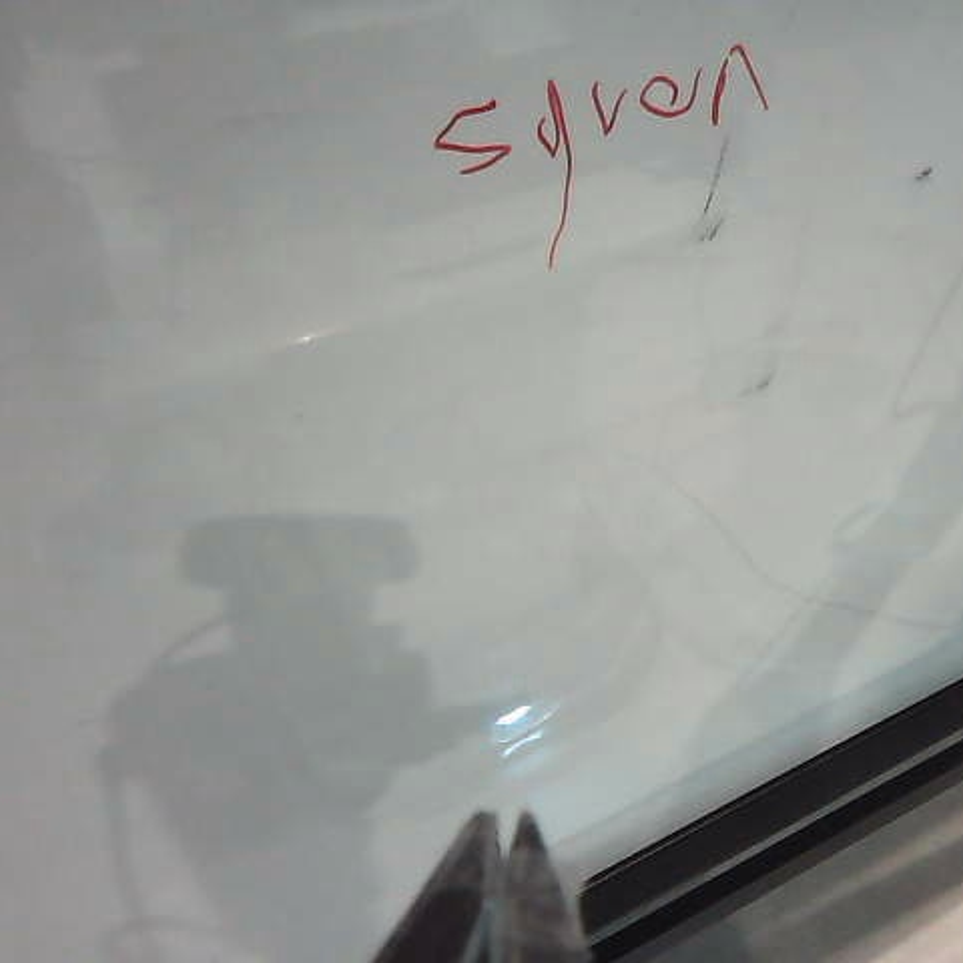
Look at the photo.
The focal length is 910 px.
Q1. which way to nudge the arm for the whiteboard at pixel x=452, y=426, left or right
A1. Left

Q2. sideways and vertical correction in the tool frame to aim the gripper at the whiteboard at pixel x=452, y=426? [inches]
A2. Left: 1.9 inches and down: 2.9 inches

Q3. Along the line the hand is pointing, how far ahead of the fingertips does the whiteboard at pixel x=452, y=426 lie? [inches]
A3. ~10.1 inches

